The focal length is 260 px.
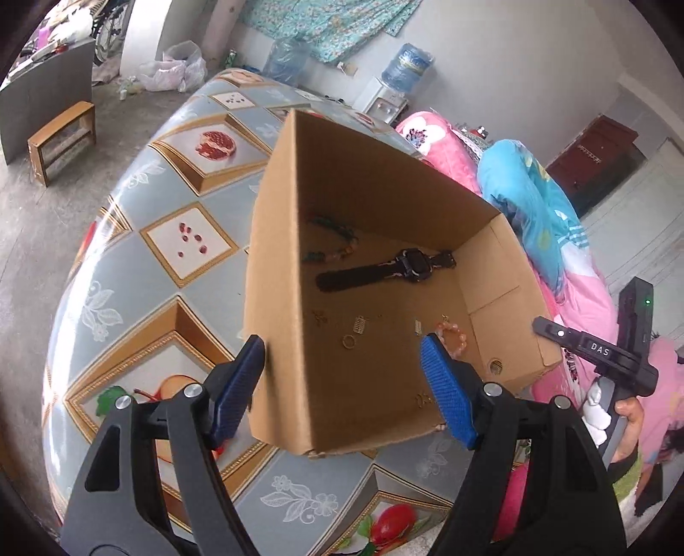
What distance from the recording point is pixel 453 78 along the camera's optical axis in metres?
1.582

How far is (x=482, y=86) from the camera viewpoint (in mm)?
1599

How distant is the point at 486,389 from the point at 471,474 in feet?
0.111

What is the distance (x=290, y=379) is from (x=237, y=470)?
0.116 meters

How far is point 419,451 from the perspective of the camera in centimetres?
20.2

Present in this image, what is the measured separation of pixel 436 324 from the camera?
11.67 inches

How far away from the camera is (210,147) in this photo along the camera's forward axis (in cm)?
25.9

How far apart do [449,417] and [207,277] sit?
19.2 cm

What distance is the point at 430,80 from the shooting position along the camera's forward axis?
1629 mm

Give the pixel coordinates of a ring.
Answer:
[349,341]

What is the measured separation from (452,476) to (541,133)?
3.090 metres

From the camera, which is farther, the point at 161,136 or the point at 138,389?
the point at 161,136

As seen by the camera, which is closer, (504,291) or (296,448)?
(296,448)

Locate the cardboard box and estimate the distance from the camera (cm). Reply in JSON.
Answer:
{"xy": [376, 192], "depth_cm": 26.0}

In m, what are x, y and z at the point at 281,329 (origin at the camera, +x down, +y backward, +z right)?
(0.024, -0.107, -0.026)

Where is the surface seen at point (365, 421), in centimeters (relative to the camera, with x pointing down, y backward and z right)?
(12.4, -19.3, 1.8)

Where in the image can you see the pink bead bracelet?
[453, 338]

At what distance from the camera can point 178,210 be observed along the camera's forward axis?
7.96 inches

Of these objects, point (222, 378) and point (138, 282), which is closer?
point (222, 378)

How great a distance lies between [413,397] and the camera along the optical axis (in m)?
0.229
